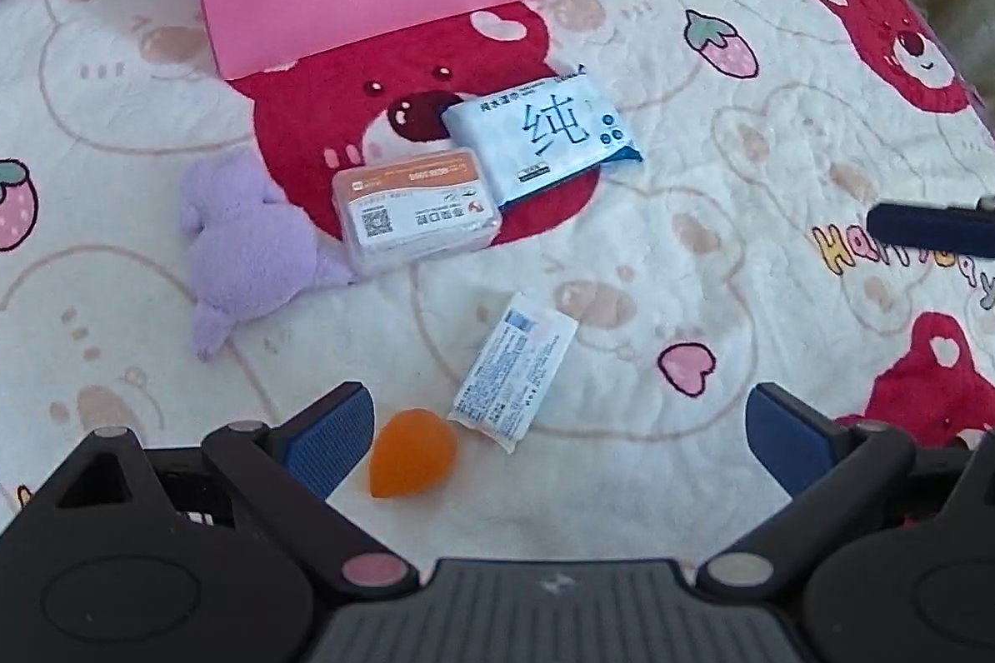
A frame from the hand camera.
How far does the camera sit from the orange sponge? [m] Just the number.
0.299
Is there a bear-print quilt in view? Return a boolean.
True
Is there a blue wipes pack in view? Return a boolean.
True
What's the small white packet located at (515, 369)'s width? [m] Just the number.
0.043
